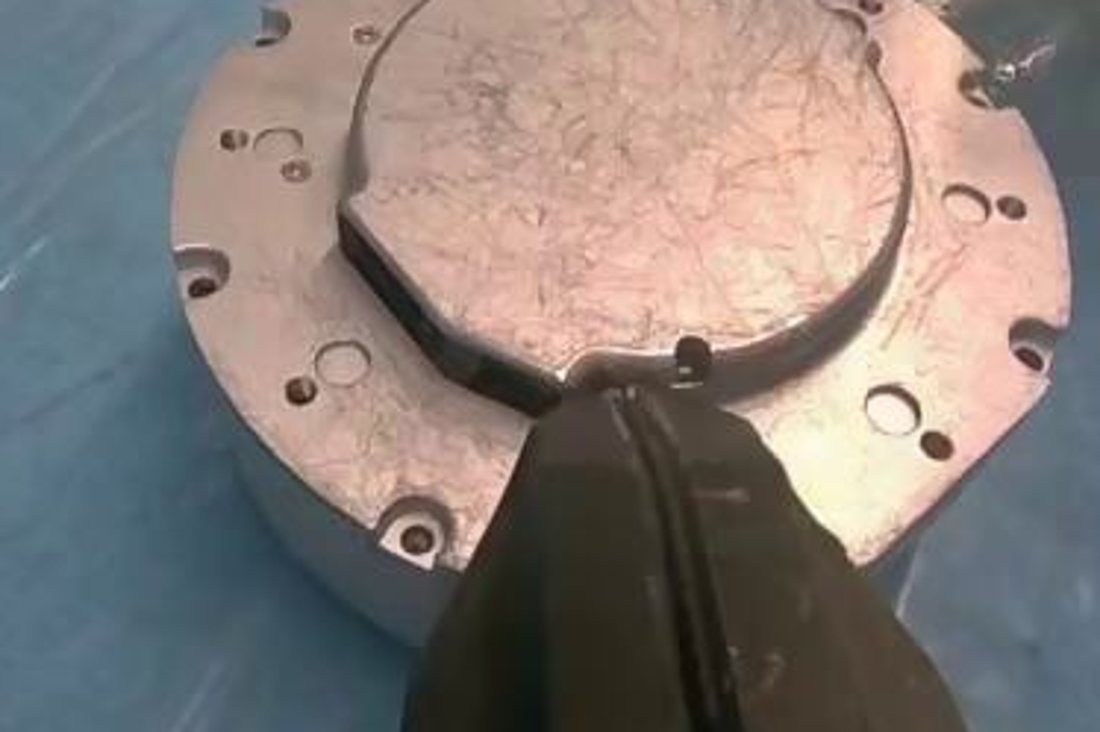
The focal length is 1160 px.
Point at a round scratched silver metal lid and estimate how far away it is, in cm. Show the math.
Location: (572, 139)
Opposite edges: (190, 313), (1046, 173)
Size in the image = sqrt((1046 - 190)**2 + (313 - 173)**2) = 867 px
Real size ~ 9.2 cm
Depth = focal length * real size / size in the image = 1160 * 9.2 / 867 = 12.3 cm
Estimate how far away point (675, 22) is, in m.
0.127
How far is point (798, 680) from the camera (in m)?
0.064
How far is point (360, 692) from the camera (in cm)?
12.6
